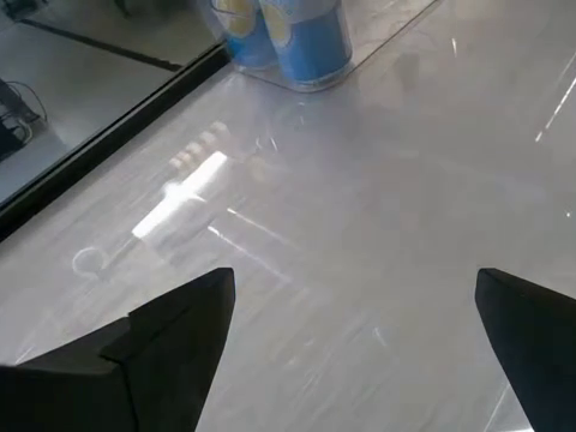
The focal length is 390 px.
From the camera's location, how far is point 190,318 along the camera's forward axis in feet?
0.267

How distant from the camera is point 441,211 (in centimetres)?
23.1

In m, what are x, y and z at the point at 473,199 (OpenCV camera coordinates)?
(0.114, -0.010, 0.229)

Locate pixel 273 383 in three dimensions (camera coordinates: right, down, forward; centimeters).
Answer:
(-0.7, 8.6, 19.9)

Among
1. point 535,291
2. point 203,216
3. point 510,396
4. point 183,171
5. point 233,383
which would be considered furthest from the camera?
point 183,171

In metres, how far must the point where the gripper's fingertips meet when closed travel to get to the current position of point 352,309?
0.108

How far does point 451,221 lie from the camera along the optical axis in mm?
224

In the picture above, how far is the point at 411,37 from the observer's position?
363mm

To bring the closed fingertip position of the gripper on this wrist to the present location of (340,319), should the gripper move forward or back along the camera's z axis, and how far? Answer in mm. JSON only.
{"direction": "forward", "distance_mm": 101}

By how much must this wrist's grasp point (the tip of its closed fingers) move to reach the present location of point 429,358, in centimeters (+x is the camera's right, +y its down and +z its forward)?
(4.7, 4.9, 7.3)

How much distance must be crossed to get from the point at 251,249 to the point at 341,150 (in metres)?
0.102

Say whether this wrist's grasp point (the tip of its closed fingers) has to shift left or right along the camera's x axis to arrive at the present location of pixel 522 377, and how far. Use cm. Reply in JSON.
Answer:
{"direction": "right", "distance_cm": 3.2}

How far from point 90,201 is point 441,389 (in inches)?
12.32

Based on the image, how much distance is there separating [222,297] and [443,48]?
33.3 centimetres

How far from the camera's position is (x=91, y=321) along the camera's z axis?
0.869ft

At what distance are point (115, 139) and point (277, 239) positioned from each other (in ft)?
0.727

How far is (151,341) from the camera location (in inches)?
2.68

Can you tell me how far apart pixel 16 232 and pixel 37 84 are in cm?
327.1

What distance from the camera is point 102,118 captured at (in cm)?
242.2

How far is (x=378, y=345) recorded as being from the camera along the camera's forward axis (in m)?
0.193

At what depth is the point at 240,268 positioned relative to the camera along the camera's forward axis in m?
0.253

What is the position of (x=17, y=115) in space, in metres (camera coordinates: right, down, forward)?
(-1.675, -0.623, 2.577)

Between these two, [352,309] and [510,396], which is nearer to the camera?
[510,396]

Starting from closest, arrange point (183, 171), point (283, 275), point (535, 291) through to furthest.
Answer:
point (535, 291) < point (283, 275) < point (183, 171)

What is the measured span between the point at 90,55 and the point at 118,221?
11.047 feet

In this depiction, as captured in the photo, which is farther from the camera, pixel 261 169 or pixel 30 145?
pixel 30 145

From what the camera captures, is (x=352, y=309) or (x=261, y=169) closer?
(x=352, y=309)
